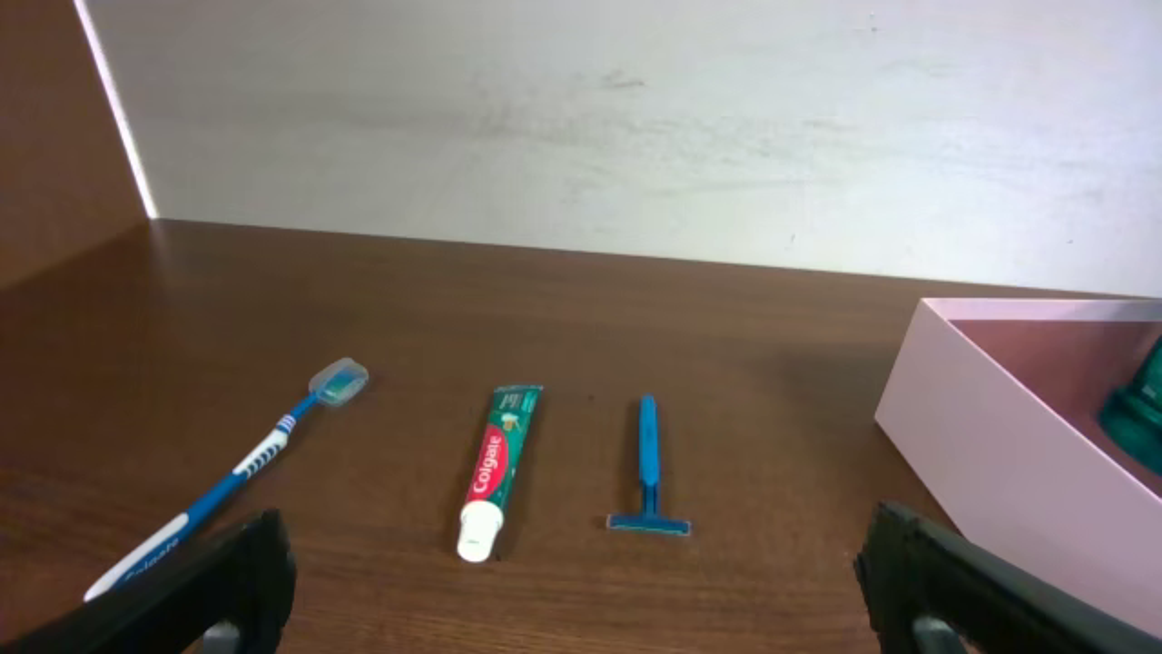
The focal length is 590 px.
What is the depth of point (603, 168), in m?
0.58
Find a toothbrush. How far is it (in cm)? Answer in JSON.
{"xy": [333, 387], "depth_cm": 38.3}
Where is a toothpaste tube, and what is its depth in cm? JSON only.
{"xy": [514, 398], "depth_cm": 38.0}
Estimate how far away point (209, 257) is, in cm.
57.7
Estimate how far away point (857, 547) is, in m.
0.31
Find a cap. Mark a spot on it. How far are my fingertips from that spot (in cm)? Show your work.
Where the fingertips would meet: at (577, 537), depth ≈ 9.5 cm
Cap: at (482, 518), depth ≈ 28.6 cm
Forward = object depth − fingertip depth = 28.6 − 9.5 = 19.1 cm
Right of the fingertips ≈ -4.8 cm
Down from the fingertips ≈ 5.8 cm
Straight-line distance = √(forward² + right² + down²) = √(19.1² + (-4.8)² + 5.8²) = 20.5 cm
